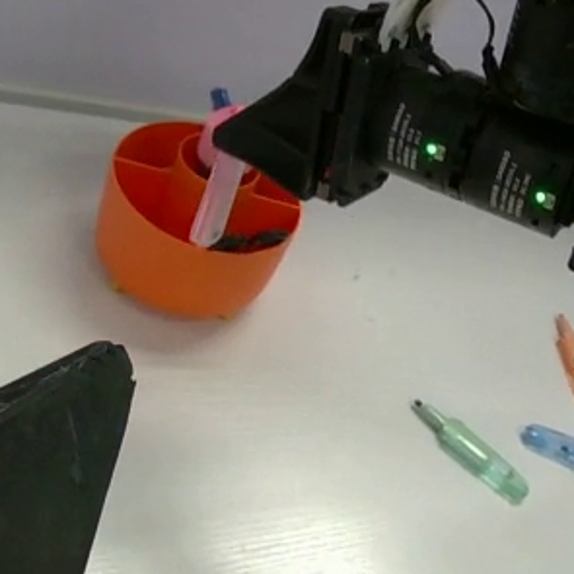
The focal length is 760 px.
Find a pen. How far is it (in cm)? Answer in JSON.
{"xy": [475, 456], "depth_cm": 62.5}
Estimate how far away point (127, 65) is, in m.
0.742
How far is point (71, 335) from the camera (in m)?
0.544
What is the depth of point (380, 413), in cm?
62.4
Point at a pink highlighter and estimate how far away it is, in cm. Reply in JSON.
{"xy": [211, 218], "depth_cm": 47.5}
